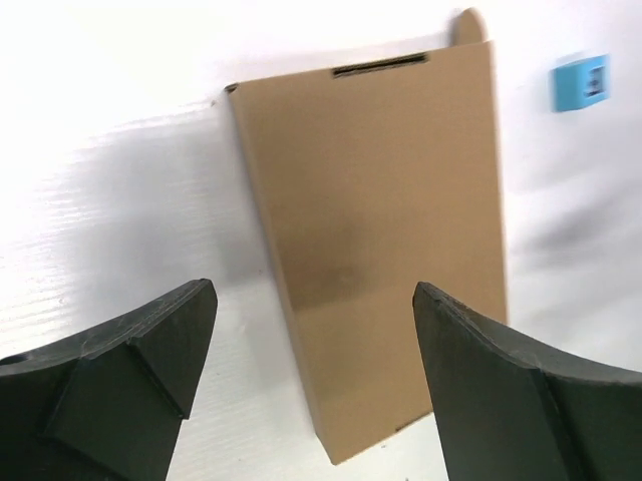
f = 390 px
**From where this photo was taken, how far away is the small blue cube at (582, 82)?**
0.258 m.

**Tell me how far into the scene point (507, 451) sits, measured from the camera.**
0.078 m.

**Give the depth of point (66, 155) relative to the camera.**
0.160 m.

**What's the camera depth reading for point (301, 252)?**
0.178 m.

